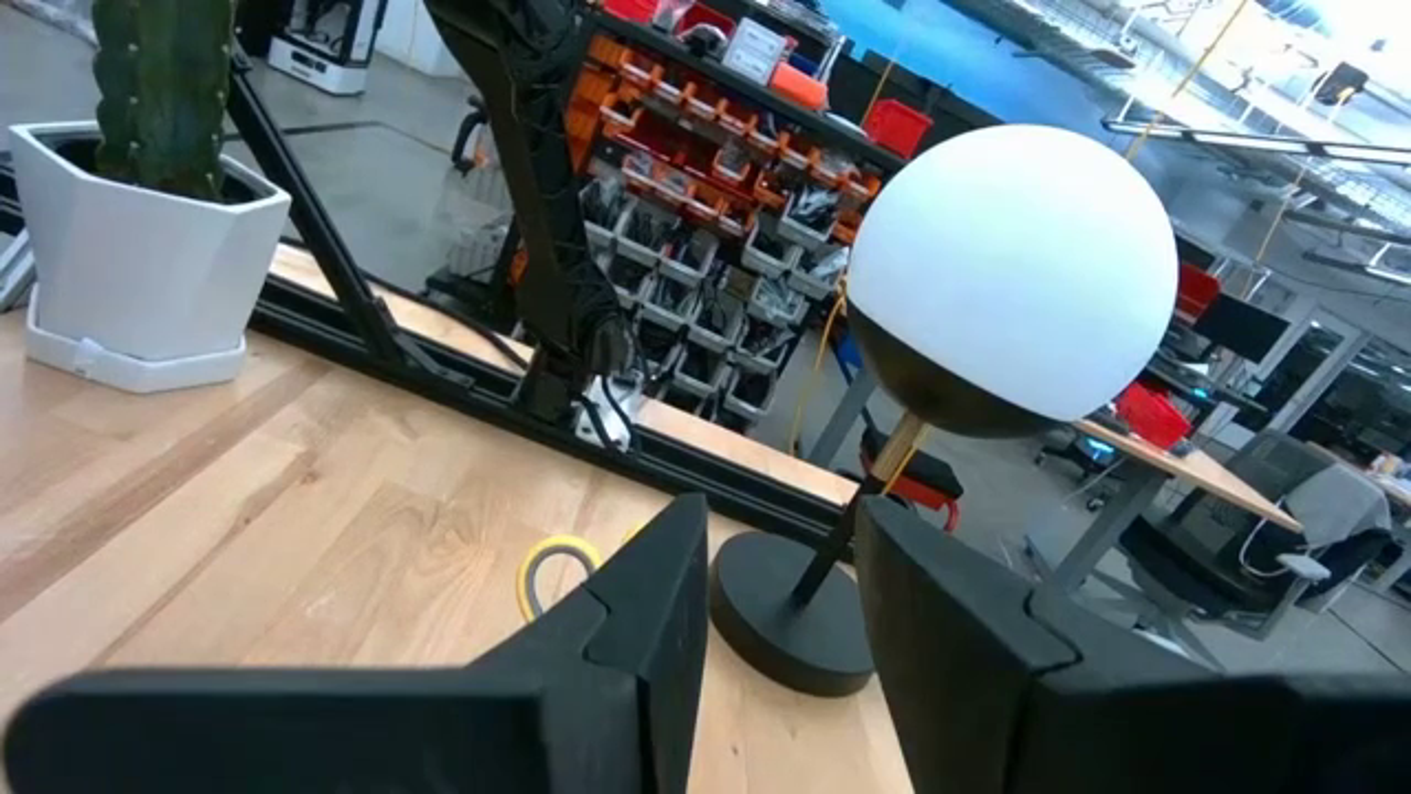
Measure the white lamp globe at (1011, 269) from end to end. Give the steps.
Actual size ≈ 18.5 cm
Opposite edges: (1011, 126), (1011, 435)
Size in pixels = 435 − 126 = 309 px
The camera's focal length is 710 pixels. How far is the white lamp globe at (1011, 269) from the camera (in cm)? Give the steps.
Distance from the camera = focal length × actual size ÷ size in pixels = 710 × 18.5 ÷ 309 = 42.5 cm
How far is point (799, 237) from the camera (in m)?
2.148
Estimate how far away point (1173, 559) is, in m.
2.735
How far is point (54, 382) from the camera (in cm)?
45.1
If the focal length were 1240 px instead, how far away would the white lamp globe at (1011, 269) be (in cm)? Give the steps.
Distance from the camera = focal length × actual size ÷ size in pixels = 1240 × 18.5 ÷ 309 = 74.2 cm
